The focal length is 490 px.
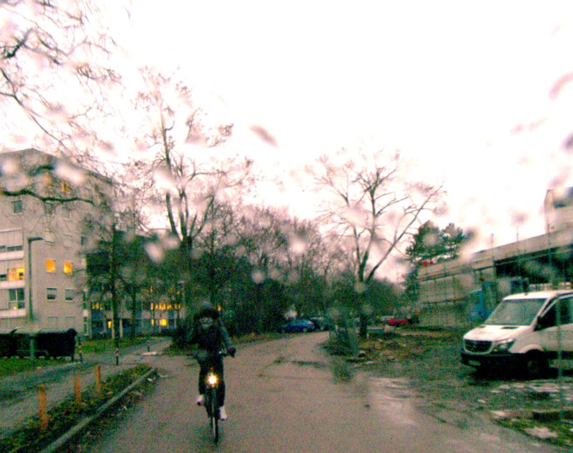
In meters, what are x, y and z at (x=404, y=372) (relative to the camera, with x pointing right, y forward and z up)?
(3.51, 14.40, -4.39)

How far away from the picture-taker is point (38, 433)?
226 inches

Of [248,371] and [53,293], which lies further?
[53,293]

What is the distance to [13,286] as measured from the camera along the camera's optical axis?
49167 millimetres

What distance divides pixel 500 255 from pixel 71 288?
43221 mm

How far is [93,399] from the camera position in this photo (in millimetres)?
9164

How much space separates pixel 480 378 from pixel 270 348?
13448mm

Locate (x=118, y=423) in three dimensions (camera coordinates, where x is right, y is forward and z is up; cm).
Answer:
(-283, 756, -328)

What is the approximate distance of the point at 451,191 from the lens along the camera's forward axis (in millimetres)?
25138

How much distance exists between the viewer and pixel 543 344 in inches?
489

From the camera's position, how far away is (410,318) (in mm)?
49583

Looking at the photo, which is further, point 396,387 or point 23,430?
point 396,387

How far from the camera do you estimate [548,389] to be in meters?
11.2

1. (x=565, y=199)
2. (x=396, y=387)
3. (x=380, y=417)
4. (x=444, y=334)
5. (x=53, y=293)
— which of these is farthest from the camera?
(x=565, y=199)

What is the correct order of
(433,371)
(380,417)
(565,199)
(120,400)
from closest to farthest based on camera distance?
1. (380,417)
2. (120,400)
3. (433,371)
4. (565,199)

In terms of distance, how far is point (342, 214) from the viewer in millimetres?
27573

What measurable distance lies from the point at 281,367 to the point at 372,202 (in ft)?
43.6

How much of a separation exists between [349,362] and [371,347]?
600 cm

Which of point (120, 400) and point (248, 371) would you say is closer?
point (120, 400)

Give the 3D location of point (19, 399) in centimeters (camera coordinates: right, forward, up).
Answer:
(-552, 920, -350)

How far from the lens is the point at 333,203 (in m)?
28.3

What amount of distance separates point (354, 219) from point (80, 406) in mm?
19756

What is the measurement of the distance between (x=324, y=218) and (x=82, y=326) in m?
37.6
